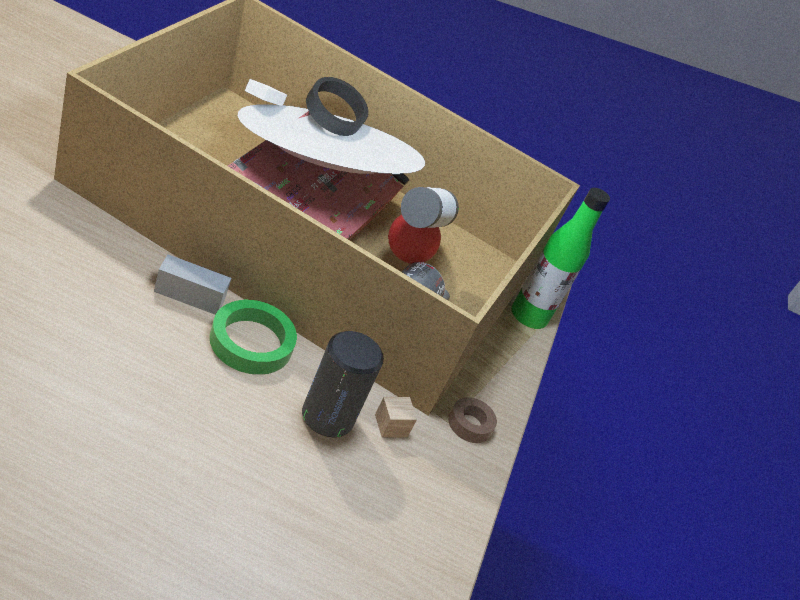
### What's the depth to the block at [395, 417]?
around 1.2 m

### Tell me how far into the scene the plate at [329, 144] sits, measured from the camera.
around 1.4 m

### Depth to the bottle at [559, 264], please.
around 1.4 m

